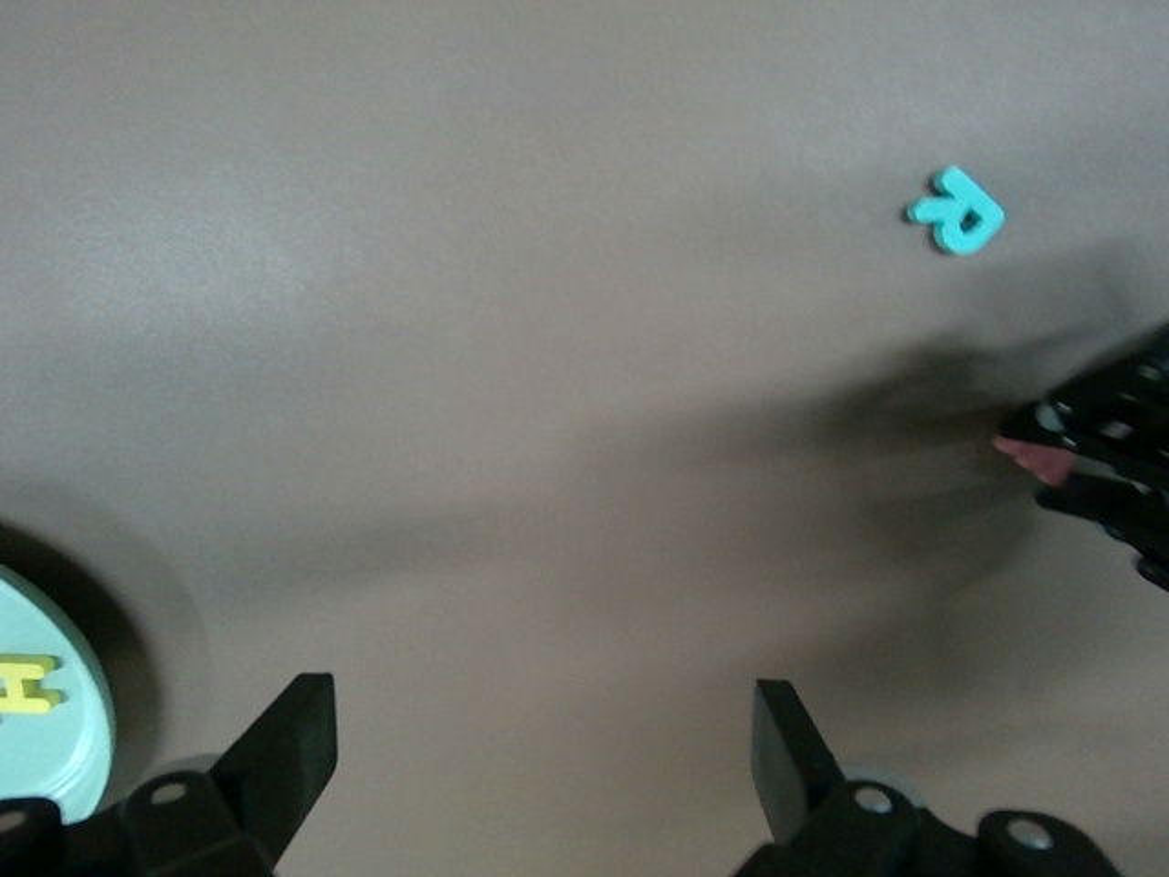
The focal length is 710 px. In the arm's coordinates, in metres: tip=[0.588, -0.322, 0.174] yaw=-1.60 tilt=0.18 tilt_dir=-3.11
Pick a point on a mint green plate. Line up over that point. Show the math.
Mint green plate: at (55, 693)
Where the gripper would land: (564, 477)
Offset right in the picture ≈ -0.265 m
Offset up in the picture ≈ -0.110 m
Picture right, in the arm's axes = (cos(yaw), sin(yaw)) = (cos(-1.60), sin(-1.60)) = (-0.029, -1.000)
Picture up, in the arm's axes = (-sin(yaw), cos(yaw)) = (1.000, -0.029)
Move = offset right × picture right + offset up × picture up = -0.265 × (-0.029, -1.000) + (-0.110) × (1.000, -0.029) = (-0.102, 0.268) m
New position = tip + move = (0.588, -0.322) + (-0.102, 0.268) = (0.486, -0.054) m
Distance to move = √((-0.102)² + 0.268²) = 0.287 m
Lined up before moving (within 0.02 m)? 0.287 ≥ 0.02, so no
